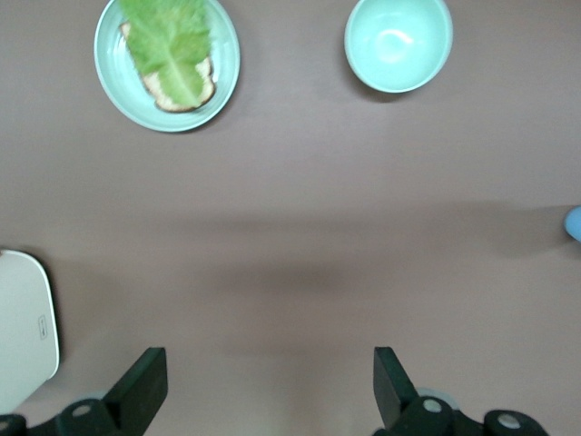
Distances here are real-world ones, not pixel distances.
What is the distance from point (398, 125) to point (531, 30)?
225 millimetres

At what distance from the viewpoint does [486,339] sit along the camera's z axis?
0.603 metres

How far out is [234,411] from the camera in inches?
24.94

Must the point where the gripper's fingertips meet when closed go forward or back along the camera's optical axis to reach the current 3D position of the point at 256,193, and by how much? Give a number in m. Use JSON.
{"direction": "forward", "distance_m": 0.386}

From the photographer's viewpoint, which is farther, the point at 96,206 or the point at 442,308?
the point at 442,308

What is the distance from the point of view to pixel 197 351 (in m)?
0.608

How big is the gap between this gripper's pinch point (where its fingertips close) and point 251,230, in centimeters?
40.5

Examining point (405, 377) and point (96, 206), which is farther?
point (96, 206)

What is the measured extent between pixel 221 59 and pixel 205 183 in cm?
18.2

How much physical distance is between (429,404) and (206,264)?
19.87 inches

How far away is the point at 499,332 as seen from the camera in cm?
60.1

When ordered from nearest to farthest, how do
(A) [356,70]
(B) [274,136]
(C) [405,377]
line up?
(C) [405,377] → (A) [356,70] → (B) [274,136]

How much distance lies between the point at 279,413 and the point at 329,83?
56.9 centimetres

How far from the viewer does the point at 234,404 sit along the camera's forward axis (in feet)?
2.068

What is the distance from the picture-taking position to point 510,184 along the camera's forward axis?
0.547m

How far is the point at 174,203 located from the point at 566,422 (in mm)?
792

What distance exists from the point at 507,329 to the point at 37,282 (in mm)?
783

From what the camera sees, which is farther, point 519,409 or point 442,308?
point 519,409

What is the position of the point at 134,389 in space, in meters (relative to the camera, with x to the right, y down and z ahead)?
(-0.055, 0.058, 0.121)

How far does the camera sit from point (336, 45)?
505 millimetres

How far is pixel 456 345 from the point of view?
605 mm

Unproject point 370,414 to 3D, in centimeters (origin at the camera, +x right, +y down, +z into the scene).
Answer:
(14.1, 35.0, 63.4)

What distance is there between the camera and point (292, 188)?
1.798 ft

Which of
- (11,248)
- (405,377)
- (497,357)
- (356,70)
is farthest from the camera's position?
(497,357)

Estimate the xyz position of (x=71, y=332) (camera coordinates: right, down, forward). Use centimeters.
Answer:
(-38.2, 19.1, 60.0)

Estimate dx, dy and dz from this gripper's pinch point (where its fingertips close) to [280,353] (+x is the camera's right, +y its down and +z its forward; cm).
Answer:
(-1.1, 16.6, 44.4)

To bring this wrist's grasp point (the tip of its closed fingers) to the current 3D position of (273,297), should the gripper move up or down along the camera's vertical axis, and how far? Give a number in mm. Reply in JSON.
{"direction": "down", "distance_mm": 63}
